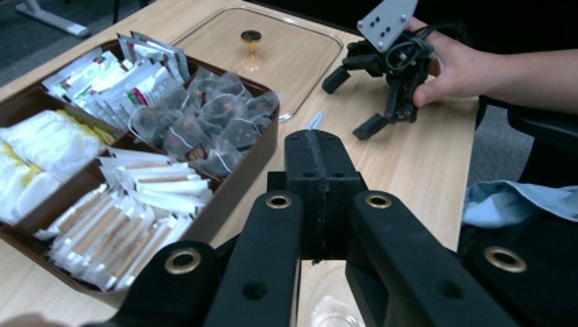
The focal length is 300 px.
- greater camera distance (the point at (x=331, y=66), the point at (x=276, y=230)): the point at (x=331, y=66)
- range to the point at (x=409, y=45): 0.325 metres
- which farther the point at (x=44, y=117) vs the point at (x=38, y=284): the point at (x=44, y=117)
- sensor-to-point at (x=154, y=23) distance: 0.515 metres
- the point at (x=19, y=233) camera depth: 0.237 metres
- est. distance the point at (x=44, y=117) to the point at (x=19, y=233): 0.142 metres
